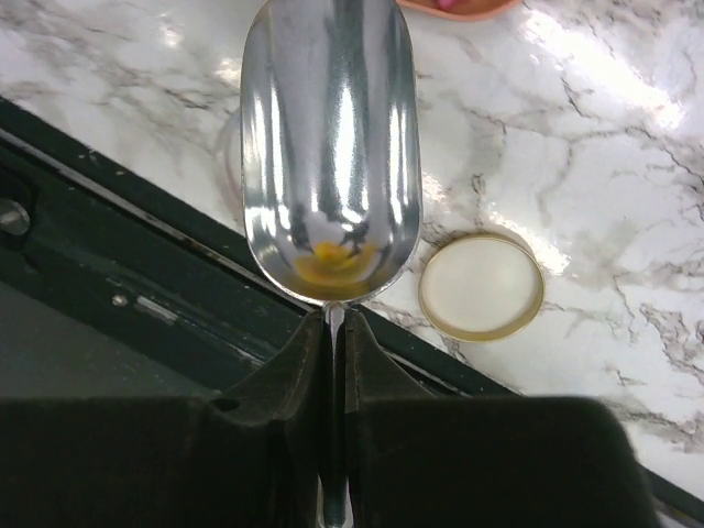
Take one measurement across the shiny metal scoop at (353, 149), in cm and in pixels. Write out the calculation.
True size: about 5.5 cm
Endpoints: (242, 153), (418, 148)
Size in pixels = sqrt((418 - 242)^2 + (153 - 148)^2) = 176 px
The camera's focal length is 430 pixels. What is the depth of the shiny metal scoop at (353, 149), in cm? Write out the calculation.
Depth = focal length * true size / size in pixels = 430 * 5.5 / 176 = 13.4 cm
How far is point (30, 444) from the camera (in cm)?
3.2
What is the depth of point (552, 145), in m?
0.26
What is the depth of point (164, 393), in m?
0.41
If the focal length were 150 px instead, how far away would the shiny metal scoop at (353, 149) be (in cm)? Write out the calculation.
Depth = focal length * true size / size in pixels = 150 * 5.5 / 176 = 4.7 cm
